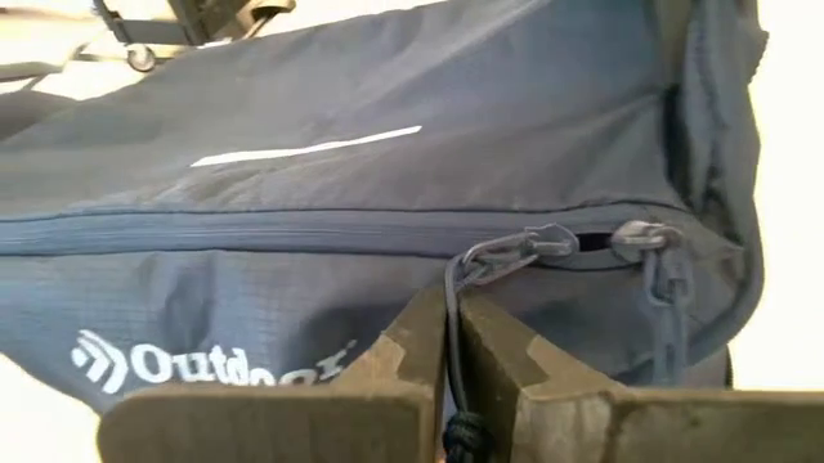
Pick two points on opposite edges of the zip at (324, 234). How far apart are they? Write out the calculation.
Real size ≈ 1.2 cm
Endpoints: (324, 211), (325, 252)
Size in the image = √((325 − 324)² + (252 − 211)²) = 41 px
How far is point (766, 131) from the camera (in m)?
0.33
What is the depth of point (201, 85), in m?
0.31
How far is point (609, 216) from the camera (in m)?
0.10
